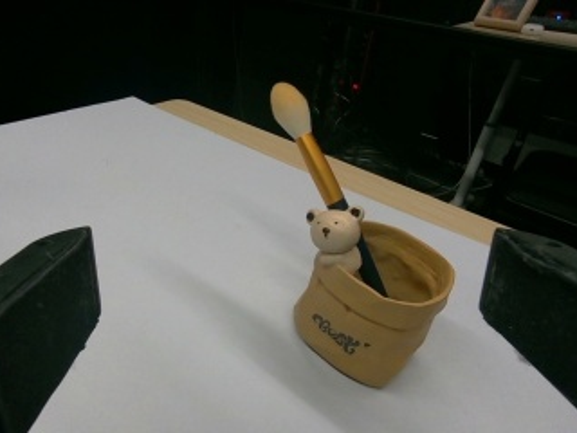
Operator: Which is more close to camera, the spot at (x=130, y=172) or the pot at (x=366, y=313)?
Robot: The pot at (x=366, y=313)
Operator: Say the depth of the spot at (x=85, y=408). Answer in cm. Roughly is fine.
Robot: Approximately 21 cm
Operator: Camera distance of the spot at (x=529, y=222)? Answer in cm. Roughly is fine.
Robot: Approximately 102 cm
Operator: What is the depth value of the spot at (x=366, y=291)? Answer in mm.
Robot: Approximately 214 mm
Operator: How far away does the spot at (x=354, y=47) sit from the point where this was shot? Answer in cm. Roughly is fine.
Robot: Approximately 196 cm
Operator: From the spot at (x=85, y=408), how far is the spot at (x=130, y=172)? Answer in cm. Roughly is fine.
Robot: Approximately 28 cm
